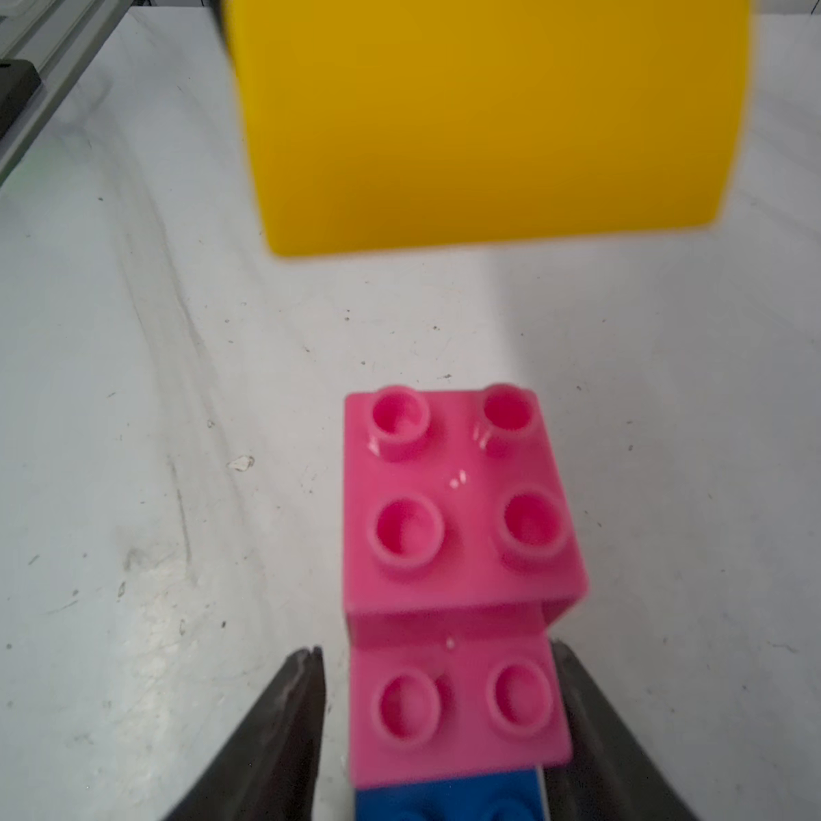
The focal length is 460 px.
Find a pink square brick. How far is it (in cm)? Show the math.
Location: (455, 711)
Edge pixels: (350, 719), (559, 694)
Span in the image = sqrt((559 - 350)**2 + (719 - 694)**2) = 210 px
True span ~ 2.9 cm
Distance = focal length * true span / span in the image = 460 * 2.9 / 210 = 6.4 cm
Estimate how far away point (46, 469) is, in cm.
14.8
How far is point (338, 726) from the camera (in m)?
0.114
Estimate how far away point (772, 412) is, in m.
0.173
